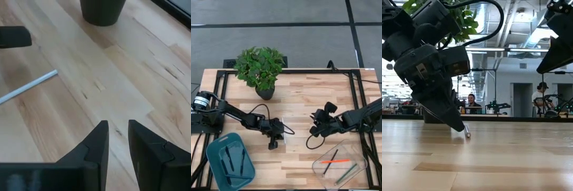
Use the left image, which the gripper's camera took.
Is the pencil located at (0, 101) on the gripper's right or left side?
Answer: Aligning the TCP with the pencil located at (0, 101) requires a shift to the left.
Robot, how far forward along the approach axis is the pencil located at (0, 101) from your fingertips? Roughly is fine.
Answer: Along where the gripper points, the separation between its tips and the pencil located at (0, 101) is 5 in.
